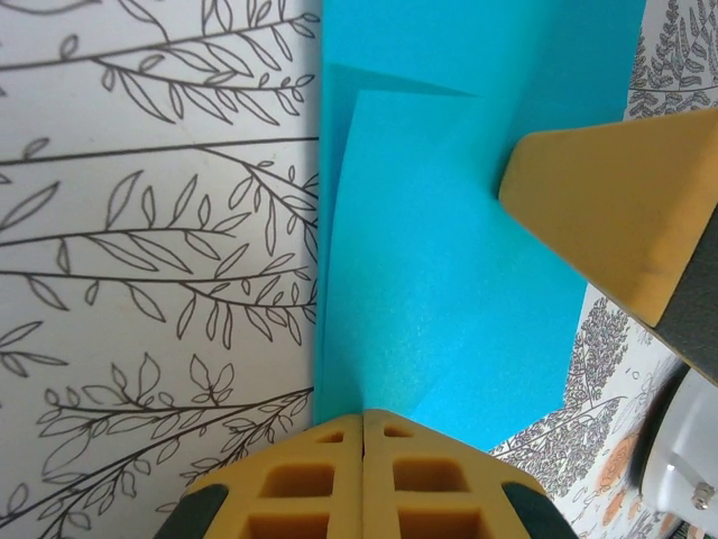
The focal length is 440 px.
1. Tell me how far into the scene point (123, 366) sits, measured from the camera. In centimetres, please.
Roughly 6.2 centimetres
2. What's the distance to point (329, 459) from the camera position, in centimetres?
Roughly 7.1 centimetres
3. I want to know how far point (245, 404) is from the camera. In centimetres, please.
Roughly 7.6 centimetres
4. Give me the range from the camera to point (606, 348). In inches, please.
Roughly 6.3 inches
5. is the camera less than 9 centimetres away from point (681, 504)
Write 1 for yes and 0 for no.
0
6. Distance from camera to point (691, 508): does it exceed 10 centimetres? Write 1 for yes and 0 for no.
1
